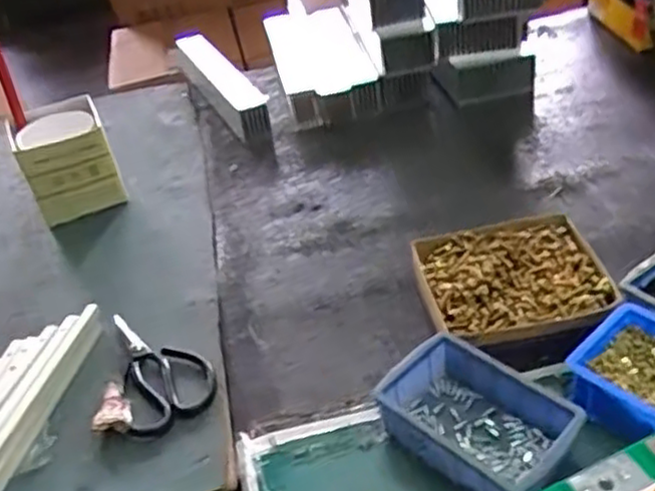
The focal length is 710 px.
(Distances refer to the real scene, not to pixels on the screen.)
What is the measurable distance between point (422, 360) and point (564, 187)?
37.1cm

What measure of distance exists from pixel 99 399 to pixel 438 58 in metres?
0.676

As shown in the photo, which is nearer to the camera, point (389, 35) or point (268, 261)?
point (268, 261)

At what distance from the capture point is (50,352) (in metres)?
0.696

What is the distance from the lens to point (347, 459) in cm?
59.1

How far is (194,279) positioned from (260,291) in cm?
7.9

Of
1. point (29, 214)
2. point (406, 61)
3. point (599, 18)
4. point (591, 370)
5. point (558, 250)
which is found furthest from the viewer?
point (599, 18)

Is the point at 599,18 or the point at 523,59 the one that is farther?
the point at 599,18

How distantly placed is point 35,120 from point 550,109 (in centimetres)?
69.9

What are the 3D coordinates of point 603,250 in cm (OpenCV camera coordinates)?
(29.9, 0.5, 76.4)

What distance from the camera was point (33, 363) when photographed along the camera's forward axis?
0.696 metres

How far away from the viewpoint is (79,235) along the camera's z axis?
921 millimetres

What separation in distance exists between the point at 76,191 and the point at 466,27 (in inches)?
22.58

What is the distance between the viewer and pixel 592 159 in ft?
3.009

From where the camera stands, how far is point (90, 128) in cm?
88.4

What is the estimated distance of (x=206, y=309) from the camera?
2.503 feet

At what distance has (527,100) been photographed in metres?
1.022

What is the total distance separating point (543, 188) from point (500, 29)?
0.287 meters

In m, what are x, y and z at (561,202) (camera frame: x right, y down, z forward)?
(0.276, -0.050, 0.834)

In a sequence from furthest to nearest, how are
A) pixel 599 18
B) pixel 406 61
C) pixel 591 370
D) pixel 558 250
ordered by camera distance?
pixel 599 18
pixel 406 61
pixel 558 250
pixel 591 370

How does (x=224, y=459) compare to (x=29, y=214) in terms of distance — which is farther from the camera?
(x=29, y=214)

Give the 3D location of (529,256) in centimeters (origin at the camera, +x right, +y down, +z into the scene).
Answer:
(20.1, 1.0, 70.5)

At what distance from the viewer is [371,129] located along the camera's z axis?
1.040m
